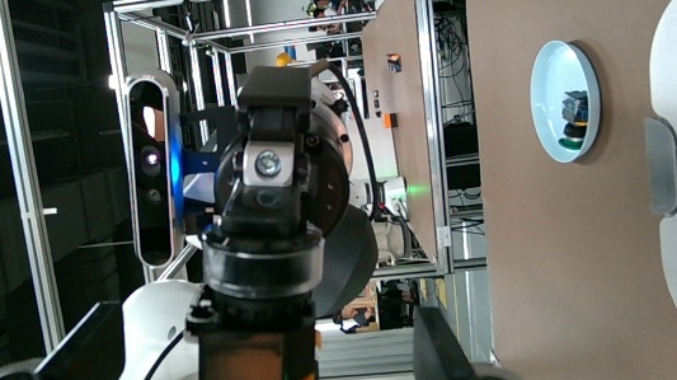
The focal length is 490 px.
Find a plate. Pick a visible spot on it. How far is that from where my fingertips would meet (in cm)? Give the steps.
Where the fingertips would meet: pixel (272, 317), depth ≈ 16.4 cm
Plate: pixel (563, 69), depth ≈ 74.0 cm
Ahead = object depth - fingertip depth = 74.0 - 16.4 = 57.6 cm
Right of the fingertips ≈ 40.2 cm
Down from the fingertips ≈ -16.4 cm
Straight-line distance = sqrt(ahead^2 + right^2 + down^2) = sqrt(57.6^2 + 40.2^2 + (-16.4)^2) = 72.1 cm
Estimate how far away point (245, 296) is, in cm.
18.2
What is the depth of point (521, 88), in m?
0.927
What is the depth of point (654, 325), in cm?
58.9
